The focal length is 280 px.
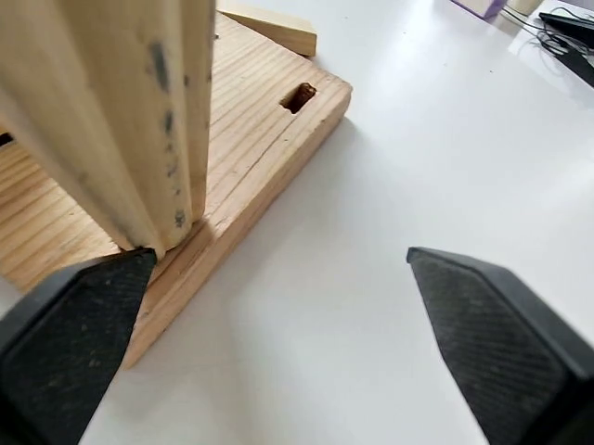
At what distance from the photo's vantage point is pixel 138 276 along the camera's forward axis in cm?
8.5

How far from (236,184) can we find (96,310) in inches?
3.39

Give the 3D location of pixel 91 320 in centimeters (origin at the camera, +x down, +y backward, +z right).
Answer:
(1.9, -6.6, -4.7)

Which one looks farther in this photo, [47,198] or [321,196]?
[321,196]

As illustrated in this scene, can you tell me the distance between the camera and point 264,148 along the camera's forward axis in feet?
0.509

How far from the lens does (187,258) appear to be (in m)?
0.116

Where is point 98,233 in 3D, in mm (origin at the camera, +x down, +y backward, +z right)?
(-2, -105, -72)

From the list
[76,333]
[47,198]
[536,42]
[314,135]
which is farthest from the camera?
[536,42]

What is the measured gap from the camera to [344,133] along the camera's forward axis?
22.5 cm

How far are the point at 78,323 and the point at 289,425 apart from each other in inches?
3.62

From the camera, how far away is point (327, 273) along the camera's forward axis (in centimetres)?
15.6

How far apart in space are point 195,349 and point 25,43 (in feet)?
0.365

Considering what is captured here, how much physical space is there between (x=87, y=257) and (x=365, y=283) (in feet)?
0.423

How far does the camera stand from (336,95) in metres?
0.194

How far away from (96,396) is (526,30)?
76.9 centimetres

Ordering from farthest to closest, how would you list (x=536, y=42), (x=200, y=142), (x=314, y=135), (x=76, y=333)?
(x=536, y=42) → (x=314, y=135) → (x=200, y=142) → (x=76, y=333)

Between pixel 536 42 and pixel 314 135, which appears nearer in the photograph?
pixel 314 135

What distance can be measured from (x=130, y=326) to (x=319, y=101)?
0.559 feet

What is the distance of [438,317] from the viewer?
0.081 meters

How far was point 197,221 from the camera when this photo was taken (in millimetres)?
124

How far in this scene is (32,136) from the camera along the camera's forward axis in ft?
0.183

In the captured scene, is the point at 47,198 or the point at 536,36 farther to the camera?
the point at 536,36

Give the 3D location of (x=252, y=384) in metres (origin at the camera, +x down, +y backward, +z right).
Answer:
(0.062, -0.120, -0.017)
